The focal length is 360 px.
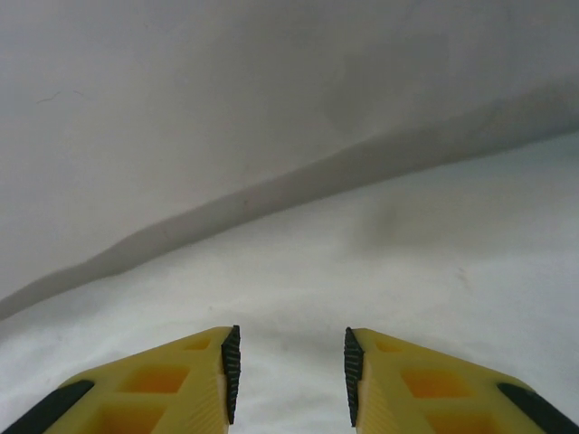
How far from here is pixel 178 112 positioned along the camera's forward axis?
121 millimetres

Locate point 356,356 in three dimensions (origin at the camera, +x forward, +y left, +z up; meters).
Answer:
(0.079, -0.015, -0.031)

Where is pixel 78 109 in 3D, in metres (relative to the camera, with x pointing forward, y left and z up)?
(0.131, 0.078, 0.040)

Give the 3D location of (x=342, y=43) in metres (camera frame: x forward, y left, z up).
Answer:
(0.101, -0.016, 0.049)

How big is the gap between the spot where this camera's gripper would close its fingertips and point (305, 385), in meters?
0.066

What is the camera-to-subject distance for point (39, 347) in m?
0.186

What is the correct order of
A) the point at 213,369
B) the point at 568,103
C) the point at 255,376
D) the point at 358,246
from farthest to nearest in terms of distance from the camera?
the point at 255,376, the point at 358,246, the point at 568,103, the point at 213,369

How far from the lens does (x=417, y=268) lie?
11.8 cm

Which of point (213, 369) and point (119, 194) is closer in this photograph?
point (213, 369)

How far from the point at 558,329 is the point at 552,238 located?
1.27 inches

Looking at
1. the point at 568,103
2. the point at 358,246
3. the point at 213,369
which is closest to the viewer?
the point at 213,369

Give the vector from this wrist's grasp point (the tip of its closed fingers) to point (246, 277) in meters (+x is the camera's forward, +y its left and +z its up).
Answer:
(0.043, 0.017, 0.011)

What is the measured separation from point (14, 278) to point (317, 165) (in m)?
0.162

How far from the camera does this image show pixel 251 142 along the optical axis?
0.118 meters

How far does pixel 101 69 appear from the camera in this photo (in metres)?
0.123

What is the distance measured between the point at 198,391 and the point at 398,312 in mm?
85

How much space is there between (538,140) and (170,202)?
12.0 centimetres

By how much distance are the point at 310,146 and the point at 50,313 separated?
15.6cm

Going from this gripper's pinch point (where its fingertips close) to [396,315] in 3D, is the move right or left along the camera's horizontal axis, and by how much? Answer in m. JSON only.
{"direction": "right", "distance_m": 0.037}

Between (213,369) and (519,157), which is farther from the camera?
(519,157)

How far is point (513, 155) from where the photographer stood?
9.9 centimetres

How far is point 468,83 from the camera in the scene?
96 mm

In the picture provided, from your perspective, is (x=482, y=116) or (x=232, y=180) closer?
(x=482, y=116)

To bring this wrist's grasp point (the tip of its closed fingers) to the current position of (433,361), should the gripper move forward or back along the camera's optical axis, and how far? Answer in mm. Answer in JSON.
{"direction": "back", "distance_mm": 23}

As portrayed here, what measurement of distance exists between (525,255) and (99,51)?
154mm

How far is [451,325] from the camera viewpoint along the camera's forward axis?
0.122 metres

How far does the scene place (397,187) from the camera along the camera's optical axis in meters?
0.111
